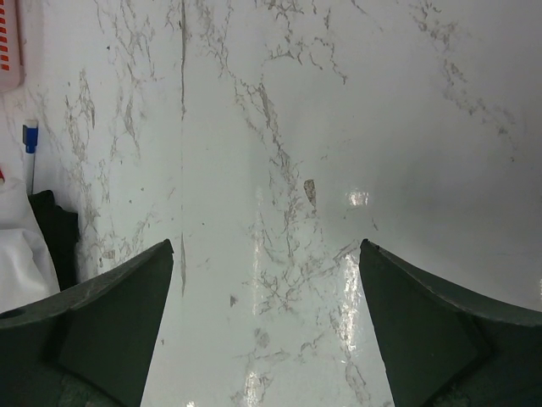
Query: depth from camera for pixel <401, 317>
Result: approximately 10.3 centimetres
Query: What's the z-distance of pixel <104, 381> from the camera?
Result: approximately 8.8 centimetres
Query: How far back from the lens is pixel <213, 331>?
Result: approximately 25.0 centimetres
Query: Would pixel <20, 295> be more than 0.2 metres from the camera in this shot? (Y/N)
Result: Y
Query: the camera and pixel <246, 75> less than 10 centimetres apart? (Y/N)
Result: N
